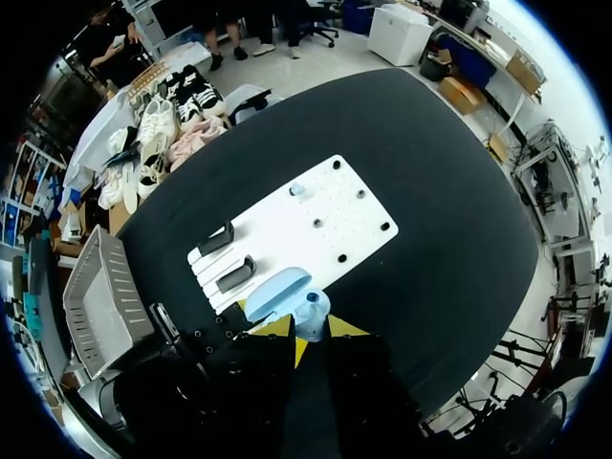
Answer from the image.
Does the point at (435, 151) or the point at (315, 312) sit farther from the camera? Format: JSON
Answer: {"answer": "point at (435, 151)"}
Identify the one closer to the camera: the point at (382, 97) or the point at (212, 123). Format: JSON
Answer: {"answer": "point at (382, 97)"}
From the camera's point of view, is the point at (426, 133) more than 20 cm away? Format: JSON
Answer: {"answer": true}
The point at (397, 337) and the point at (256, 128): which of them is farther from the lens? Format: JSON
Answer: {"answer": "point at (256, 128)"}
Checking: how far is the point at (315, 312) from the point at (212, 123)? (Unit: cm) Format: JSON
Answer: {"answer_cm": 67.0}
